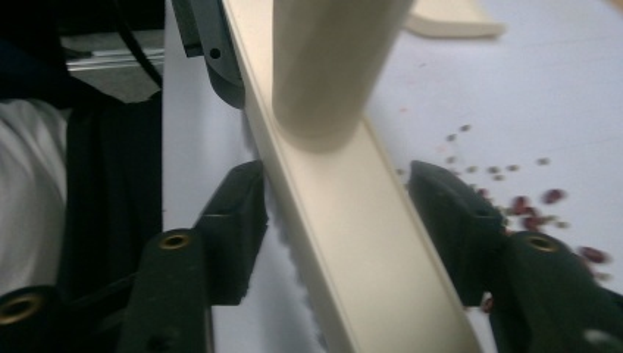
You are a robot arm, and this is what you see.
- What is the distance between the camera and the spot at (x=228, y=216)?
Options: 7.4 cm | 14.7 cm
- 7.4 cm
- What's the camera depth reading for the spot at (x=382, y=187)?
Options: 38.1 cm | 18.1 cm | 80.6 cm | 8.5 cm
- 8.5 cm
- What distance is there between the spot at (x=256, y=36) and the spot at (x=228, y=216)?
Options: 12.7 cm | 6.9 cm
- 6.9 cm
